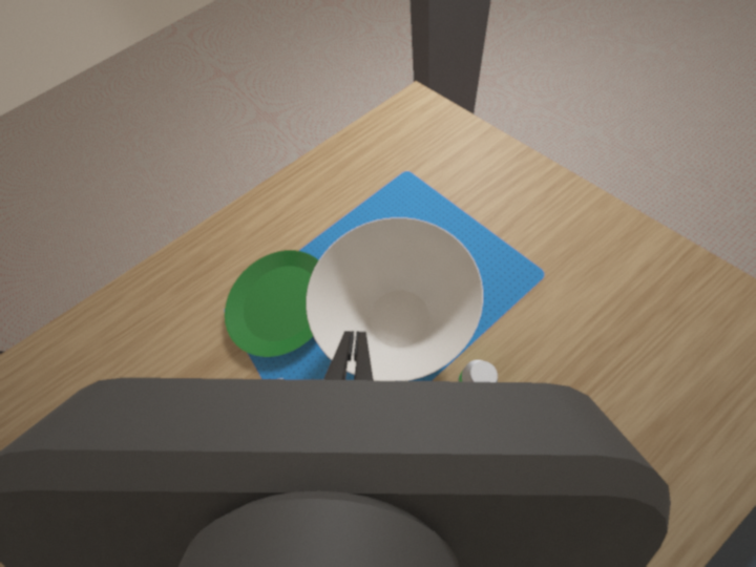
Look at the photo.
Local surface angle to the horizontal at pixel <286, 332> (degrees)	1
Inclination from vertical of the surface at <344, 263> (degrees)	27
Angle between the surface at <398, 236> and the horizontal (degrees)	63
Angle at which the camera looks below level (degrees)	64
